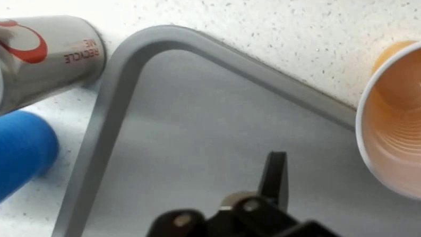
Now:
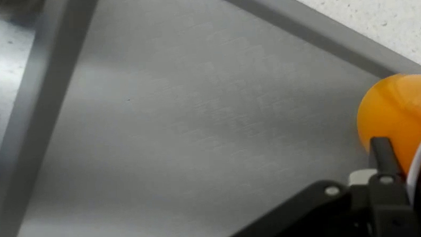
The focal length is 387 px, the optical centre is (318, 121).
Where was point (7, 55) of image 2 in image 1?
[77, 108]
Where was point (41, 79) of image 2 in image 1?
[100, 130]
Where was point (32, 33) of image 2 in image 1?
[94, 94]
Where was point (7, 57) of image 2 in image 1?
[76, 109]
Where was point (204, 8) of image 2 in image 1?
[219, 78]
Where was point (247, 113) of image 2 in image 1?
[252, 157]
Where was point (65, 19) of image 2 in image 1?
[117, 87]
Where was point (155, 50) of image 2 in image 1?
[182, 108]
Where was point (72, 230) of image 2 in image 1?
[120, 236]
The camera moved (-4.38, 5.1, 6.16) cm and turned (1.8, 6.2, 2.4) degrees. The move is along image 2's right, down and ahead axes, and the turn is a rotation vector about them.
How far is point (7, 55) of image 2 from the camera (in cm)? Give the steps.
Same point in image 1: (77, 108)
Lens distortion: small
Without the rotation = (77, 108) rotated by (-1.8, -6.2, -2.4) degrees = (14, 131)
Shift in y = 131 - 55 = 76 px
Pixels from centre = 131 - 121 = 10 px
Depth = (focal length * move down - pixels from centre * move ahead) / shift = (387 * 5.1 - 10 * 6.16) / 76 = (1973.7 - 61.6) / 76 = 1912.1 / 76 = 25.2 cm
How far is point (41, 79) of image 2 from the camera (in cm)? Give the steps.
Same point in image 1: (100, 130)
Lens distortion: small
Without the rotation = (100, 130) rotated by (-1.8, -6.2, -2.4) degrees = (41, 154)
Shift in y = 154 - 79 = 75 px
Pixels from centre = 154 - 121 = 33 px
Depth = (focal length * move down - pixels from centre * move ahead) / shift = (387 * 5.1 - 33 * 6.16) / 75 = (1973.7 - 203.28) / 75 = 1770.42 / 75 = 23.6 cm
